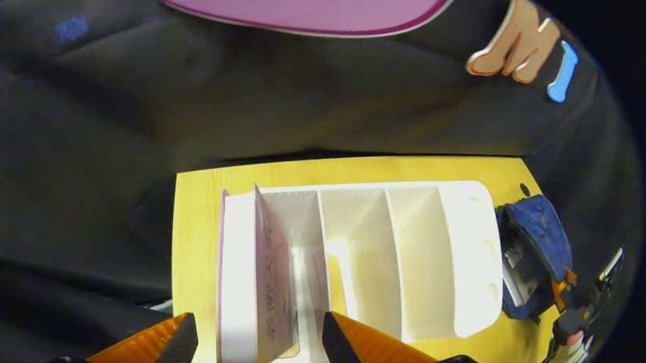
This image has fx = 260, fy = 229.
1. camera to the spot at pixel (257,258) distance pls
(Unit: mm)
212 mm
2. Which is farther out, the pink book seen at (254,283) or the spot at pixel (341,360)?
The pink book seen at (254,283)
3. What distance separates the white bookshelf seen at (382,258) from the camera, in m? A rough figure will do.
0.30 m
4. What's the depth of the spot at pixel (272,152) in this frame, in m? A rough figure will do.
0.47 m
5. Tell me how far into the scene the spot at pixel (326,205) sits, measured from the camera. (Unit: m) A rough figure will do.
0.32 m
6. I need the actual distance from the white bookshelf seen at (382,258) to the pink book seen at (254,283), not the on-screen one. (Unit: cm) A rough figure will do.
17 cm
